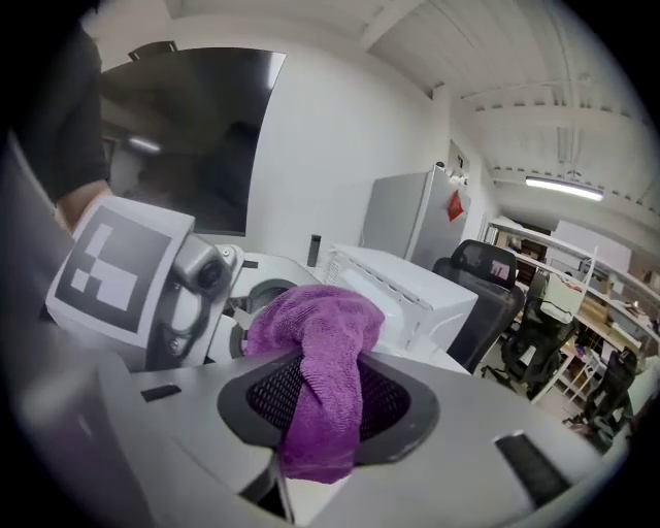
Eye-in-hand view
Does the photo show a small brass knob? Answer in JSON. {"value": false}
distance camera the cloth at pixel <316, 347>
Measure in inches. Answer in JSON. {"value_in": 3.3}
Which is farther from the spot the photo was taken from, the spot at pixel <451, 242> or the spot at pixel <361, 377>? Answer in JSON. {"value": "spot at pixel <451, 242>"}
